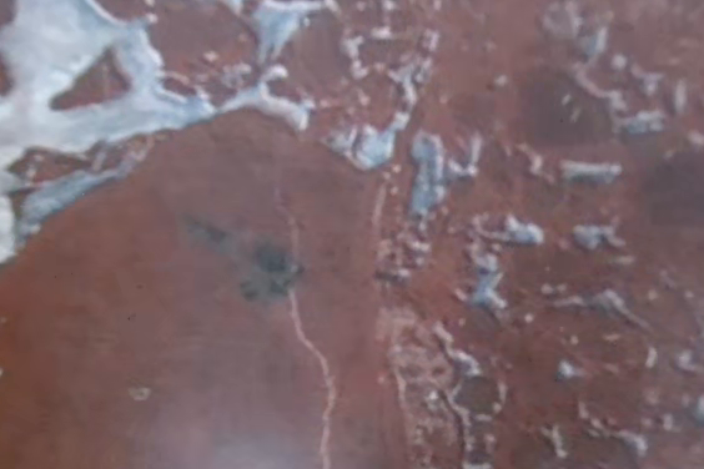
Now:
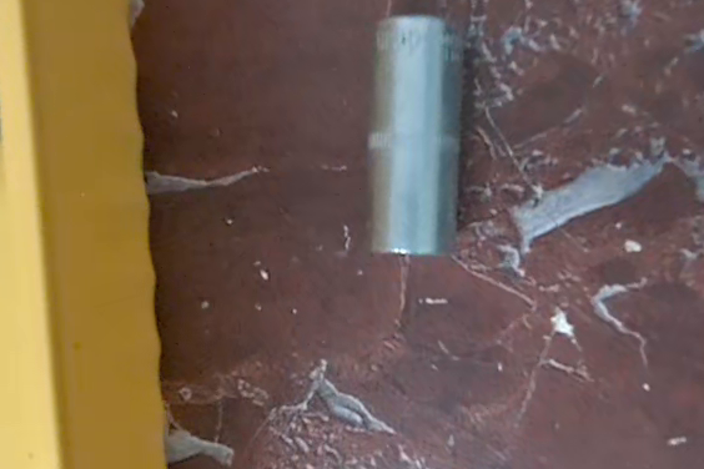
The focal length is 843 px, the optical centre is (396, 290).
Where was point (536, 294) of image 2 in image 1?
out of view
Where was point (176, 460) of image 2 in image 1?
out of view
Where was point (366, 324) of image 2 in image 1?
out of view
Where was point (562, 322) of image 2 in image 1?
out of view
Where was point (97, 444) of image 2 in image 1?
out of view
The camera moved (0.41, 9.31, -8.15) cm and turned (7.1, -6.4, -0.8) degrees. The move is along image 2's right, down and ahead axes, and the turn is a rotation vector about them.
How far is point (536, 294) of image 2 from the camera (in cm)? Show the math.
Match in image 1: out of view, so can't triangulate
Depth by eye ~ 19.1 cm
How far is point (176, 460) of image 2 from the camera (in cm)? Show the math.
Match in image 1: out of view, so can't triangulate
Depth by eye ~ 21.3 cm
